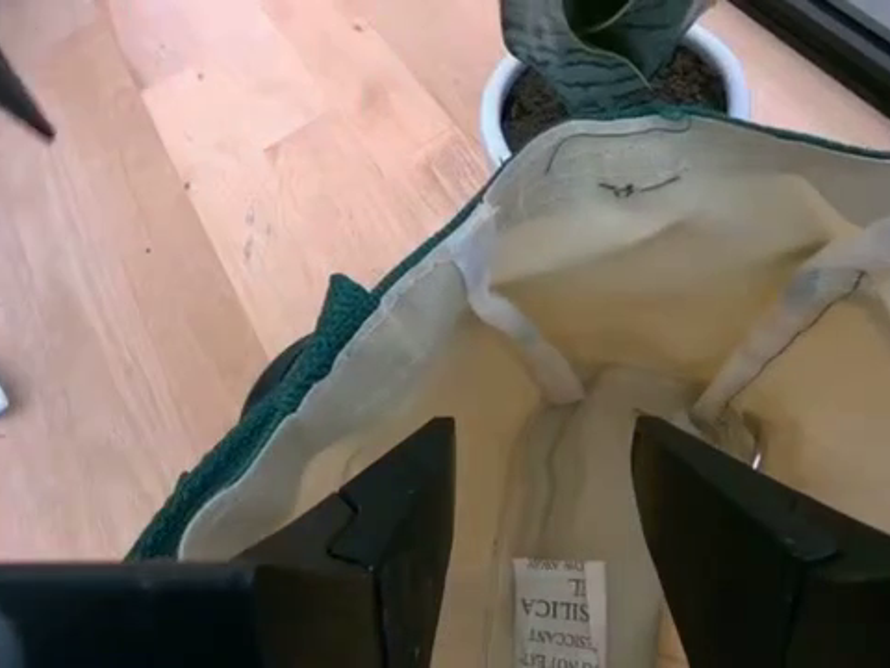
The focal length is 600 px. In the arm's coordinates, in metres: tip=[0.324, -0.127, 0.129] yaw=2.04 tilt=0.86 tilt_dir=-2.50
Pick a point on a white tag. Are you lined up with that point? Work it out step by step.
White tag: pixel (559, 613)
Where the gripper would land if lowered vertically: (580, 545)
Error right in the image ≈ -0.010 m
Error up in the image ≈ -0.023 m
Image right, in the arm's axes = (cos(yaw), sin(yaw)) = (cos(2.04), sin(2.04)) = (-0.452, 0.892)
Image up, in the arm's axes = (-sin(yaw), cos(yaw)) = (-0.892, -0.452)
Move = error right × image right + error up × image up = -0.010 × (-0.452, 0.892) + (-0.023) × (-0.892, -0.452) = (0.025, 0.001) m
New position = tip + move = (0.324, -0.127) + (0.025, 0.001) = (0.349, -0.126) m
Distance to move = √(0.025² + 0.001²) = 0.025 m
Lined up (within 0.02 m)? 0.025 ≥ 0.02, so no
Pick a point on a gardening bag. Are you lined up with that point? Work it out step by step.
Gardening bag: pixel (666, 279)
Where the gripper would land if lowered vertically: (580, 545)
Error right in the image ≈ 0.030 m
Error up in the image ≈ 0.045 m
Image right, in the arm's axes = (cos(yaw), sin(yaw)) = (cos(2.04), sin(2.04)) = (-0.452, 0.892)
Image up, in the arm's axes = (-sin(yaw), cos(yaw)) = (-0.892, -0.452)
Move = error right × image right + error up × image up = 0.030 × (-0.452, 0.892) + 0.045 × (-0.892, -0.452) = (-0.054, 0.006) m
New position = tip + move = (0.324, -0.127) + (-0.054, 0.006) = (0.270, -0.121) m
Distance to move = √((-0.054)² + 0.006²) = 0.054 m
Lined up (within 0.02 m)? 0.054 ≥ 0.02, so no
